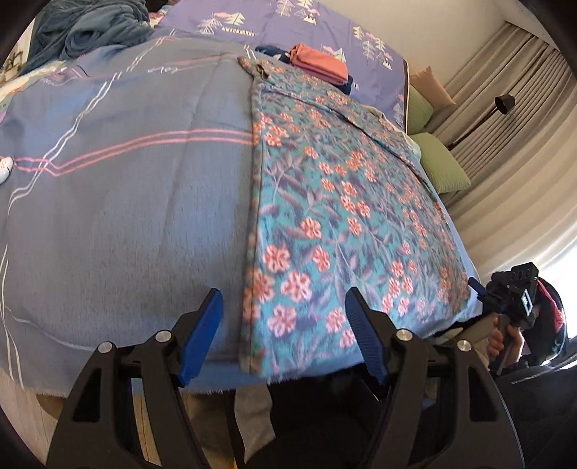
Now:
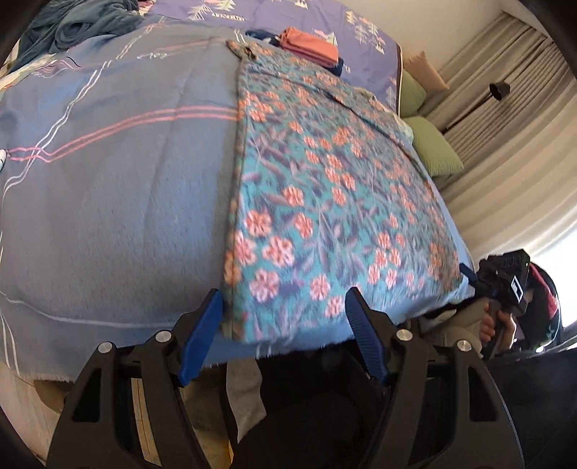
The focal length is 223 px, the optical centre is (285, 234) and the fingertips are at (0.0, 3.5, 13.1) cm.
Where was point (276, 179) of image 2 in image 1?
[294, 210]
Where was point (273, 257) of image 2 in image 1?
[291, 292]
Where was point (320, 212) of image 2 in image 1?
[336, 244]
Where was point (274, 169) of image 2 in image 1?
[291, 199]
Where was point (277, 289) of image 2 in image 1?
[295, 324]
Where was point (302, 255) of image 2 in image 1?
[320, 290]
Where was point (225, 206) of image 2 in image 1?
[243, 240]
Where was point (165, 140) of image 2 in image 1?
[179, 164]
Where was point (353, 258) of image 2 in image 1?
[368, 289]
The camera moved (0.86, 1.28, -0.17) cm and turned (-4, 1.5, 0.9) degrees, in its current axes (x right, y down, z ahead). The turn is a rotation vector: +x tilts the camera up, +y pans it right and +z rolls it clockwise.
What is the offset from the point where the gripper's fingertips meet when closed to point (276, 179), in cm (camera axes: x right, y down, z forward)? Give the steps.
Match in image 1: (294, 210)
Lens distortion: too large to triangulate
Depth: about 16.8 cm
Right of the camera: about -0.7 cm
Down from the camera: about -4.3 cm
Offset = (right, down, depth) - fingertips = (-0.7, -4.3, 16.8) - (0.0, 3.5, 13.1) = (-0.7, -7.8, 3.7) cm
Would closing now pinch that exact spot? no
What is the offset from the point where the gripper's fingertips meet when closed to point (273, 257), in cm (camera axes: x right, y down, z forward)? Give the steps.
Match in image 1: (291, 292)
Lens distortion: too large to triangulate
Depth: about 14.2 cm
Right of the camera = (x - centre x) * depth / focal length = (273 - 285) * 14.2 / 223 = -0.8 cm
Down from the camera = (y - centre y) * depth / focal length = (257 - 234) * 14.2 / 223 = 1.5 cm
Offset = (right, down, depth) - fingertips = (-0.8, 1.5, 14.2) - (0.0, 3.5, 13.1) = (-0.8, -2.0, 1.1) cm
Would closing now pinch that exact spot? no
